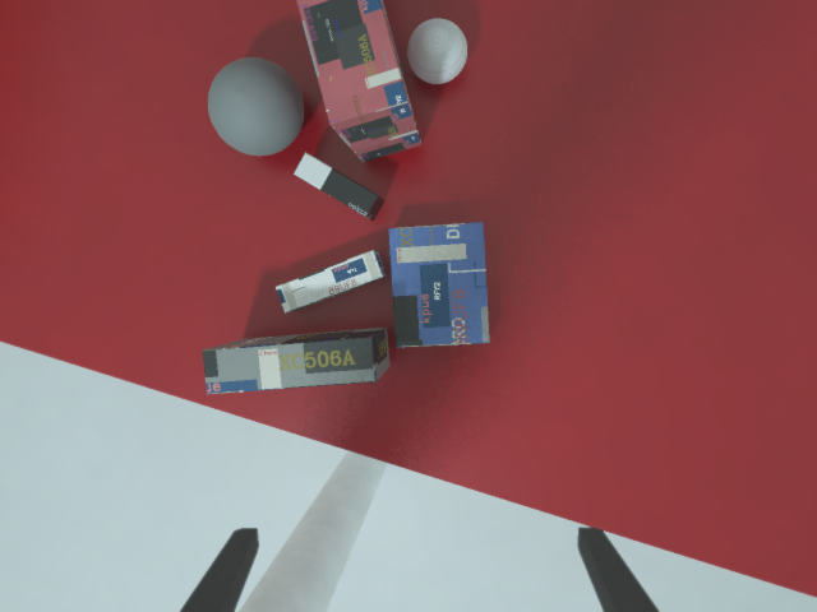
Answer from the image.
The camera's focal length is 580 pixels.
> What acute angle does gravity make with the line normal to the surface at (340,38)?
0 deg.
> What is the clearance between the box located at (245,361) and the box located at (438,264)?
0.9 centimeters.
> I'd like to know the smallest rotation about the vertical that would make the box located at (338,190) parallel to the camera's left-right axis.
31 deg.
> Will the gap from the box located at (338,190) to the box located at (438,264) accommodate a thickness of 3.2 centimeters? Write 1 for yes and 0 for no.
0
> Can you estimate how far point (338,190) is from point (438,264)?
8.8 centimeters.
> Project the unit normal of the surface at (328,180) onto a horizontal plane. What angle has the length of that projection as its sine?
0 deg.
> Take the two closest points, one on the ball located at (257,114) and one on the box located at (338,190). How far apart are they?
1.5 centimeters.
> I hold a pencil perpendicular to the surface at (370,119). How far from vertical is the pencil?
89 deg.
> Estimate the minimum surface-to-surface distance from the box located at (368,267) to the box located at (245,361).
1.8 centimeters.
